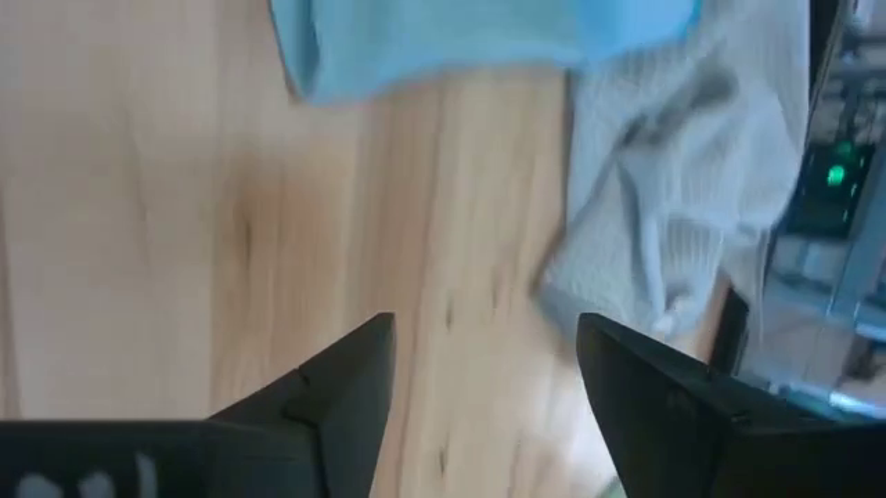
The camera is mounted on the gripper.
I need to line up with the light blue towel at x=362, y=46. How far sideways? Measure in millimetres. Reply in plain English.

Around 35 mm to the left.

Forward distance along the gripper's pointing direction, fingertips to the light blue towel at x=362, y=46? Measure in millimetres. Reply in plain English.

50 mm forward.

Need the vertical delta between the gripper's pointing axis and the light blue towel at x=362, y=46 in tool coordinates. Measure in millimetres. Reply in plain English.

The light blue towel at x=362, y=46 is 66 mm up.

